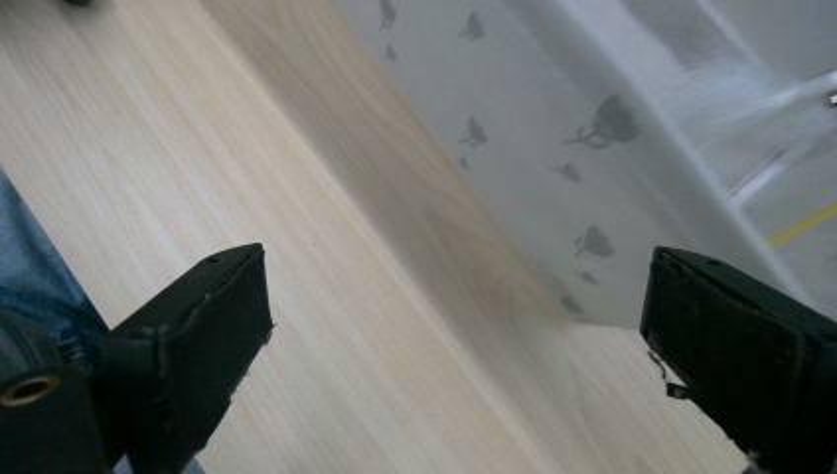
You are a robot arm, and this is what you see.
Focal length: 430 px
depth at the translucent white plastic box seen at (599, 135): 17.2 centimeters
